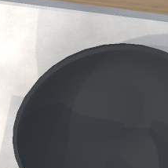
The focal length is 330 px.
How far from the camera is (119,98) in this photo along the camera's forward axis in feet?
0.92

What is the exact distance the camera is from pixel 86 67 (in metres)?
0.26

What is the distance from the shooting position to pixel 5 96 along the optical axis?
277 mm

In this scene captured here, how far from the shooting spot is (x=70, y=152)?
294mm

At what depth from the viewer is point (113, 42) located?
0.26 meters
